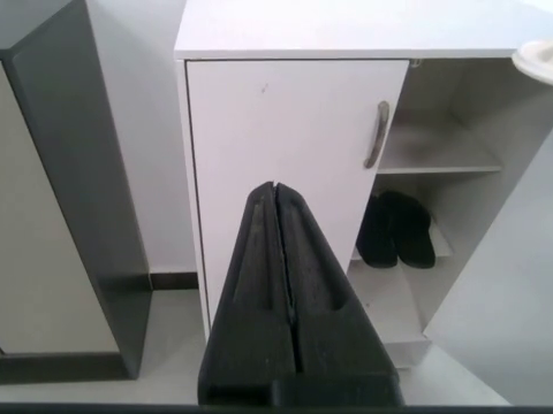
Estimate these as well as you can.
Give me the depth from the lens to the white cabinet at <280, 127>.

It's about 500 mm away.

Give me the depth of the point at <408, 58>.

It's about 466 mm away.

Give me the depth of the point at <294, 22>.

It's about 500 mm away.

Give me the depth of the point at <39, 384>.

It's about 940 mm away.

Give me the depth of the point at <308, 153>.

It's about 536 mm away.

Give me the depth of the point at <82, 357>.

It's about 856 mm away.

